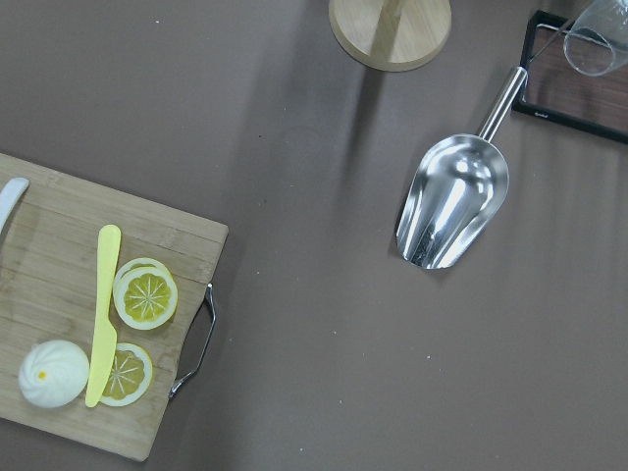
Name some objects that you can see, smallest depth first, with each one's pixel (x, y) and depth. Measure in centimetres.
yellow plastic knife: [104, 341], 43.3 cm
lemon slice: [131, 373], 43.4 cm
lemon slice: [144, 298], 43.7 cm
lemon slice: [143, 262], 45.1 cm
white utensil handle: [15, 187], 45.3 cm
wooden cutting board: [48, 242], 45.5 cm
metal scoop: [459, 183], 49.3 cm
round wooden stand: [391, 35], 54.0 cm
black-framed tray: [553, 90], 55.0 cm

